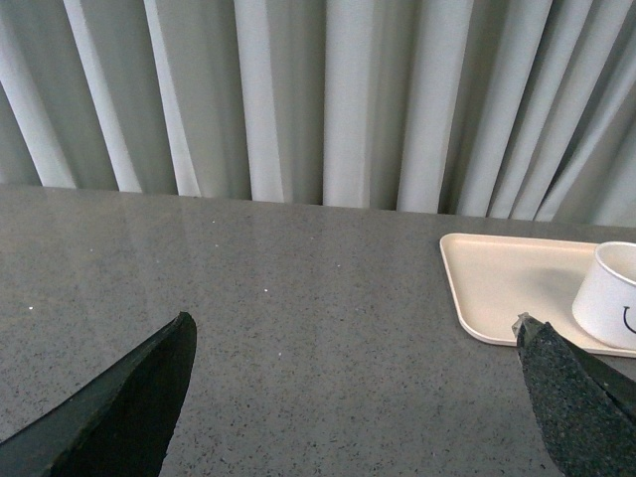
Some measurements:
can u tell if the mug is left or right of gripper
right

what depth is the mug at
about 15.7 in

